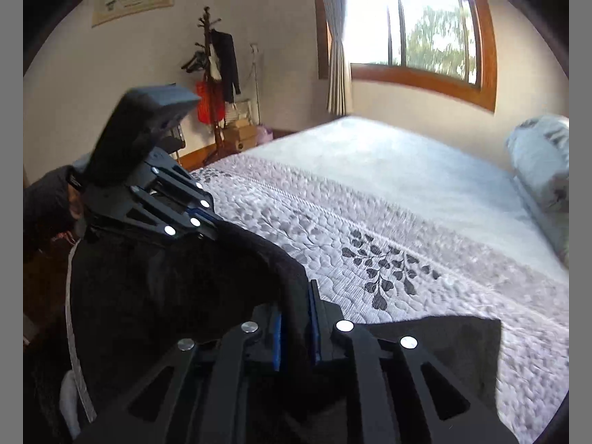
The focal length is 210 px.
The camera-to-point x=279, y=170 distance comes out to 63 centimeters.
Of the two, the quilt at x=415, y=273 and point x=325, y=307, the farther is the quilt at x=415, y=273.
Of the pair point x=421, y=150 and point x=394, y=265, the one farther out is point x=421, y=150.
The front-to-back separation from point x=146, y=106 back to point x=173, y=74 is 126 centimeters.
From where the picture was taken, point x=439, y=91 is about 108 centimeters away.
